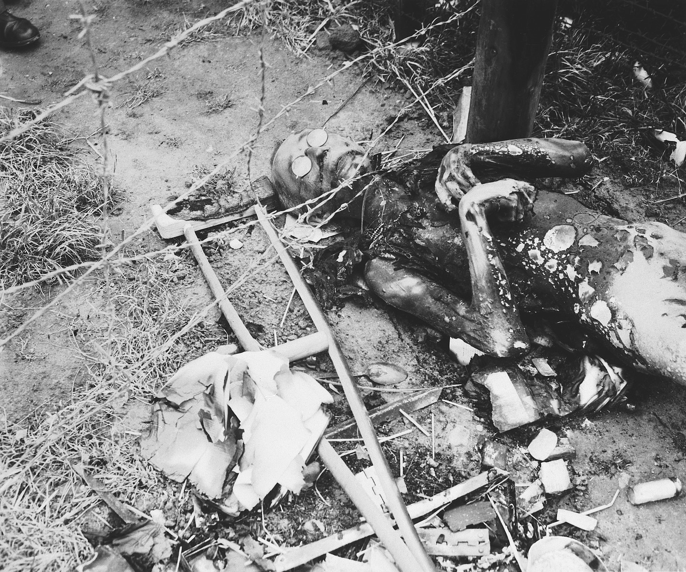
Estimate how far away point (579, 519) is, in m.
2.273
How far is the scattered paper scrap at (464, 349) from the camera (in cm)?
272.7
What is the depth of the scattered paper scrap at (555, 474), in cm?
235.9
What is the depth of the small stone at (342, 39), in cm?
421.9
